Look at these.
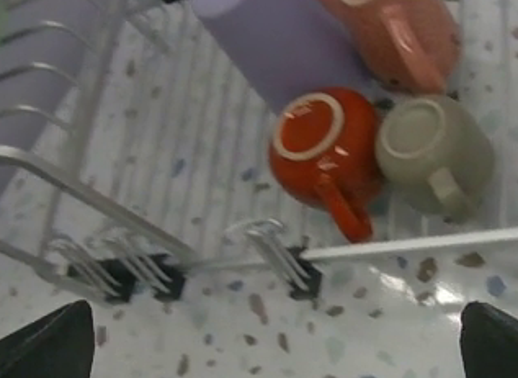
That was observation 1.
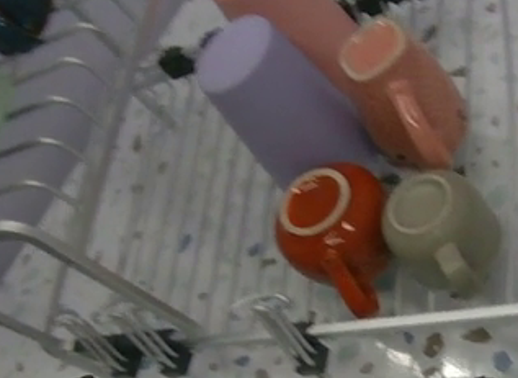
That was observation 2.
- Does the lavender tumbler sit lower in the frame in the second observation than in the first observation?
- yes
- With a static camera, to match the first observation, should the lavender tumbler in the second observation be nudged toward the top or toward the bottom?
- toward the top
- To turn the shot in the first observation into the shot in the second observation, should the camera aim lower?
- no
